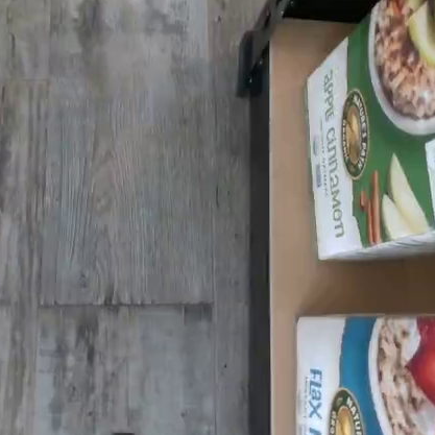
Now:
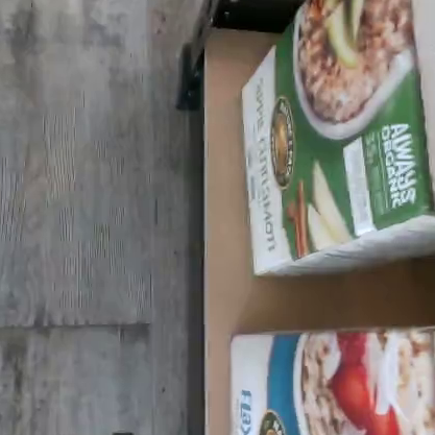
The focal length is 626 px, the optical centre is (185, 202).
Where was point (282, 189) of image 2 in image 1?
[353, 179]
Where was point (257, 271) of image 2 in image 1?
[322, 256]
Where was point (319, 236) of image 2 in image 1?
[395, 226]
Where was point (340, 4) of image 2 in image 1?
[423, 5]
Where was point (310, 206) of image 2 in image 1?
[385, 196]
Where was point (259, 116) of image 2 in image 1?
[328, 106]
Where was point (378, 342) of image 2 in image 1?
out of view
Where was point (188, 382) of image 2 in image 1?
[249, 359]
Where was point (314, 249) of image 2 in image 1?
[388, 238]
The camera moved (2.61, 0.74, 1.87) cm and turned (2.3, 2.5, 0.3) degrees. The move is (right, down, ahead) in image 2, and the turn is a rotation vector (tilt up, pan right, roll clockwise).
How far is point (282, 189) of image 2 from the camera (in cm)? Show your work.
Match in image 1: (353, 179)
Lens distortion: small
Corrected for the turn = (353, 179) rotated by (-2.3, -2.5, -0.3) degrees = (324, 203)
Shift in x = 324 − 282 = 42 px
Pixels from centre = 324 − 185 = 139 px
Depth = (focal length × move right − pixels from centre × move ahead) / shift = (626 × 2.61 − 139 × 1.87) / 42 = (1633.86 − 259.93) / 42 = 1373.93 / 42 = 32.7 cm
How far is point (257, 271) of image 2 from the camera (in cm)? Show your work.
Match in image 1: (322, 256)
Lens distortion: small
Corrected for the turn = (322, 256) rotated by (-2.3, -2.5, -0.3) degrees = (294, 280)
Shift in x = 294 − 257 = 37 px
Pixels from centre = 294 − 185 = 109 px
Depth = (focal length × move right − pixels from centre × move ahead) / shift = (626 × 2.61 − 109 × 1.87) / 37 = (1633.86 − 203.83) / 37 = 1430.03 / 37 = 38.6 cm
